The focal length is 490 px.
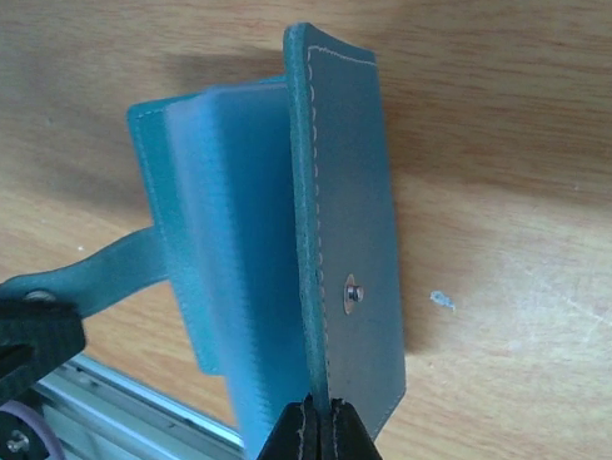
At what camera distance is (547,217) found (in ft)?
0.458

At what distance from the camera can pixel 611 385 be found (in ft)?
0.470

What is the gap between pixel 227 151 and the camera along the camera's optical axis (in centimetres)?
11.0

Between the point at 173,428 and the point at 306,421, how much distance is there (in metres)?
0.214

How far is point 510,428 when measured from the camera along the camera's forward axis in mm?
163

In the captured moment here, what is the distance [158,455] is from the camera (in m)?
0.266

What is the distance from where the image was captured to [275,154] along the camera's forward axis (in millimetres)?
119

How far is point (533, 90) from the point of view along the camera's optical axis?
13.3 cm

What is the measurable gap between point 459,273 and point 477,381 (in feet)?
0.129

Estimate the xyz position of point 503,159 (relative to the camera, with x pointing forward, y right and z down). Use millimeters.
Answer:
(141, 57, -20)

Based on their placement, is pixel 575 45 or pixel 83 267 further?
pixel 83 267

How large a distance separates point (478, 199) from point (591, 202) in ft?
0.098

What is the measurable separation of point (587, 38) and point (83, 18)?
0.599ft

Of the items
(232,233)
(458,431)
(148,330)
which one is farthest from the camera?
(148,330)

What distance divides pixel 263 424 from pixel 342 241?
0.048 m

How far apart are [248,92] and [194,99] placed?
0.040 feet

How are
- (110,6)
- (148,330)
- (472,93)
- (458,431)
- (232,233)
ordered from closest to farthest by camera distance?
(232,233) → (472,93) → (458,431) → (110,6) → (148,330)

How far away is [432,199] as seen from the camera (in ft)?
0.506

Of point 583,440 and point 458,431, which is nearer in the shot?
point 583,440

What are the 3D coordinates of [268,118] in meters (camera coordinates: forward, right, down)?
(0.117, -0.009, -0.026)

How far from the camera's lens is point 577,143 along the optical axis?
13.1cm

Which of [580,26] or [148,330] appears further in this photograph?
[148,330]

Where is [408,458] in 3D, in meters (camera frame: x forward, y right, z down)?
(0.186, 0.040, 0.089)
